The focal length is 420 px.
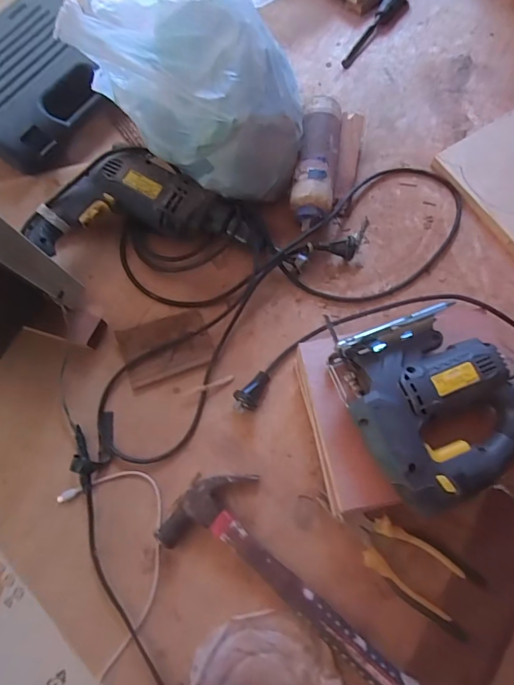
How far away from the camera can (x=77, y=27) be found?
0.463 m

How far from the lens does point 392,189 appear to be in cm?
64.4

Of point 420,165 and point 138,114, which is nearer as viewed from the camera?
point 138,114

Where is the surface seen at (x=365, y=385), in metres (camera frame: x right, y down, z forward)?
(0.123, 0.049, 0.480)

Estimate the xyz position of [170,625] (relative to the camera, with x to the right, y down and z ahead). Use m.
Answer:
(-0.099, 0.324, 0.486)

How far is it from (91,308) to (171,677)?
1.511 feet

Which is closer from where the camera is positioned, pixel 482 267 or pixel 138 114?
pixel 138 114

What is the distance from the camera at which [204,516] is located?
49.7 cm

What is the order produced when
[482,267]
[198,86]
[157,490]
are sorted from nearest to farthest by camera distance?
[198,86]
[157,490]
[482,267]

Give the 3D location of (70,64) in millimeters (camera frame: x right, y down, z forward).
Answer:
(-276, -411, 627)

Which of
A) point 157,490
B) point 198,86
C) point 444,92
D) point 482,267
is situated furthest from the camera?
point 444,92

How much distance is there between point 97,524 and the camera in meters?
0.522

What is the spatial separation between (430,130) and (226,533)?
0.663 m

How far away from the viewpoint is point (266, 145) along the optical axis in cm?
55.3

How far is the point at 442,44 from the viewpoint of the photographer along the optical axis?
0.721 m

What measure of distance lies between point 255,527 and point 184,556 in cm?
9.0

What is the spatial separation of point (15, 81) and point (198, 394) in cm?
55.5

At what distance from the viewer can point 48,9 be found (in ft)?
2.226

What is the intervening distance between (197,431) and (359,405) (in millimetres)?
218

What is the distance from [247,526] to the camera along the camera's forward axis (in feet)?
1.701

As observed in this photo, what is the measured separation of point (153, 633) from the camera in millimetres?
484

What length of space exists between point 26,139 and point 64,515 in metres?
0.524
